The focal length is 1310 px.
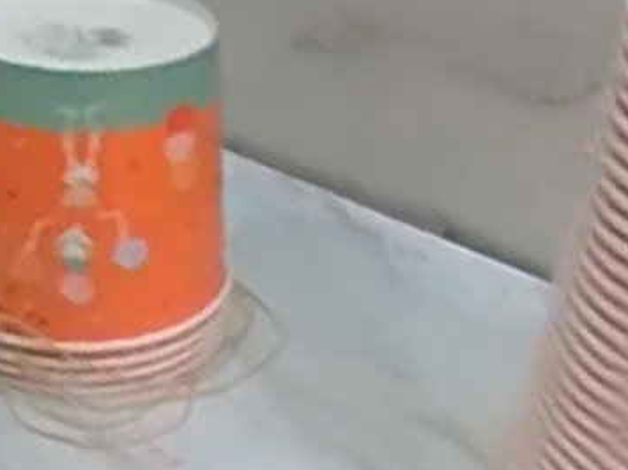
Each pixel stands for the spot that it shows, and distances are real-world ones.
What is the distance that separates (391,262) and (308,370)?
127 millimetres

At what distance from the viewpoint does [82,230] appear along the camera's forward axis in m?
0.592

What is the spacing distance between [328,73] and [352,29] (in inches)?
1.42

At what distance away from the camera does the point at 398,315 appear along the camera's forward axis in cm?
73.7

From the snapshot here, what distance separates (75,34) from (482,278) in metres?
0.287

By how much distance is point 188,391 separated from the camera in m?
0.634

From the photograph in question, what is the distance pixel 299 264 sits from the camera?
75.6 centimetres

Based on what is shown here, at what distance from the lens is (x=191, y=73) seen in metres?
0.603

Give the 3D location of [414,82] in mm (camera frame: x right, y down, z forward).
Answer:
(59, -92, 821)

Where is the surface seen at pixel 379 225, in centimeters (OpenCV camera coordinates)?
(3.8, -0.5, 81.0)

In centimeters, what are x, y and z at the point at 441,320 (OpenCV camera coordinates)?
(6.9, 4.8, 73.9)

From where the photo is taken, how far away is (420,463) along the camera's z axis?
628 millimetres

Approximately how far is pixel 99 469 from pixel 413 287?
25.4cm

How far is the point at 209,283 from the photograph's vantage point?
0.654 metres

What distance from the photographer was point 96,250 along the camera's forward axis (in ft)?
1.955

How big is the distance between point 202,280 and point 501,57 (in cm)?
28.3

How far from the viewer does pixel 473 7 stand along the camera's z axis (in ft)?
2.758
